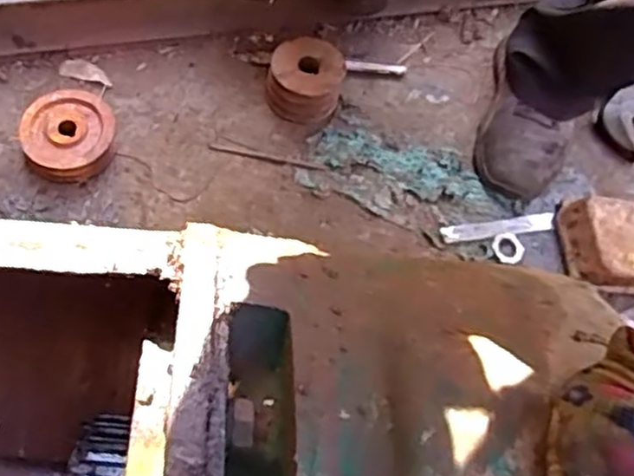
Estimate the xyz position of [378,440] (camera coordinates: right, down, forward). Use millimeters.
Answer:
(27, 99, 369)

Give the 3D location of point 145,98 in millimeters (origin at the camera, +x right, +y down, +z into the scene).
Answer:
(-229, -186, 872)

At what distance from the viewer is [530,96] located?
88.1 centimetres

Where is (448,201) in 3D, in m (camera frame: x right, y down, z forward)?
(0.154, -0.049, 0.881)

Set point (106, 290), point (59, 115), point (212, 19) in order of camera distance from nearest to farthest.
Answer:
point (106, 290)
point (59, 115)
point (212, 19)

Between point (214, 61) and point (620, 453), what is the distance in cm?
71.4

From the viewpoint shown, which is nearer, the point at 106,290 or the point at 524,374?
the point at 524,374

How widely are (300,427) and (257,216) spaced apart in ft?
1.600

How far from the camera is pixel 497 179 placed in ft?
2.913

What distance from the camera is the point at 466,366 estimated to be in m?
0.397

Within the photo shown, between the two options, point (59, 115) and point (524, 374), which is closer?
point (524, 374)

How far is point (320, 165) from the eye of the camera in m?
0.870

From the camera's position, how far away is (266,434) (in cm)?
39.8

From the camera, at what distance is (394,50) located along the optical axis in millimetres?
970

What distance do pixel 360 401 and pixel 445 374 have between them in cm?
4.6

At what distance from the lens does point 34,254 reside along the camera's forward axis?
0.422 meters

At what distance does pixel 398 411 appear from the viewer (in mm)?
375

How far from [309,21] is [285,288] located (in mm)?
625

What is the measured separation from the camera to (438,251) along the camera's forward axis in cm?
85.0

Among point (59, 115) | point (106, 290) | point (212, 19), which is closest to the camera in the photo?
point (106, 290)

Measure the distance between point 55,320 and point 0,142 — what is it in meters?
0.293

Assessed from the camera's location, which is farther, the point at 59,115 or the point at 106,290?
the point at 59,115

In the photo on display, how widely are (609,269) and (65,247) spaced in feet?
2.088
